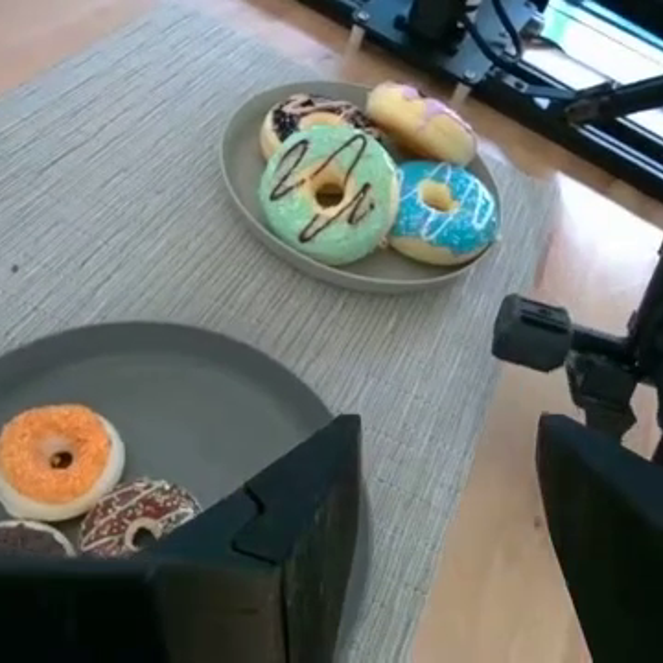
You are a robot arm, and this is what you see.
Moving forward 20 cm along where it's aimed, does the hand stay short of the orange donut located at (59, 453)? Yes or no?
no

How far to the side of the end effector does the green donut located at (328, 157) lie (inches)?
left 1.6 in

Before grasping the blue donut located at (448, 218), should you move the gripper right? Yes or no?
yes

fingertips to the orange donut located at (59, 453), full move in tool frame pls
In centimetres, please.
left 14.7 cm; down 7.9 cm; forward 12.5 cm

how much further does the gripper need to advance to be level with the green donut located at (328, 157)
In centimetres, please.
27.2 cm

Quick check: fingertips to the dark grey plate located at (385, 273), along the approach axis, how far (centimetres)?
28.2 cm

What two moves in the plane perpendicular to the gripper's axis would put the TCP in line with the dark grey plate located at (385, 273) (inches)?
left 0.2 in; down 1.5 in

